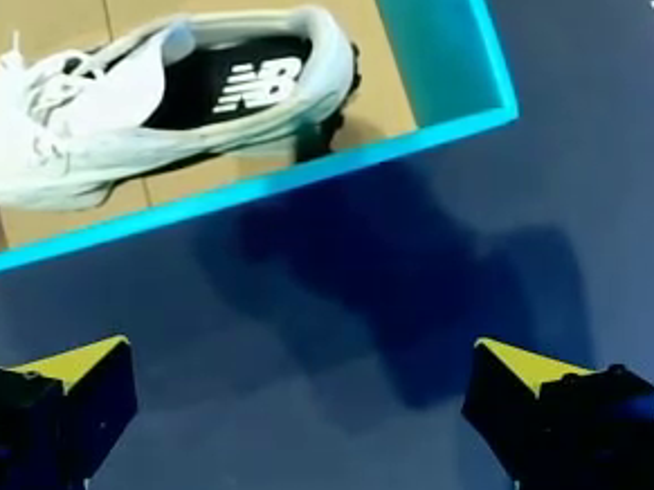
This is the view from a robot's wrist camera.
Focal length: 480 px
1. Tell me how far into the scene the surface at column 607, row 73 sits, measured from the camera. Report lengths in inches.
About 14.6 in.
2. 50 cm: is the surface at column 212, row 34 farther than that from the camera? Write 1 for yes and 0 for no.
0
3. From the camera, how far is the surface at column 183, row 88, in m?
About 0.283 m.
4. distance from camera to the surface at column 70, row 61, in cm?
About 23.3 cm.
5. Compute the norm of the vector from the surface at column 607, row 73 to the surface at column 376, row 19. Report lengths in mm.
About 234 mm.
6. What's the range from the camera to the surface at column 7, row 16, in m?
About 0.294 m.
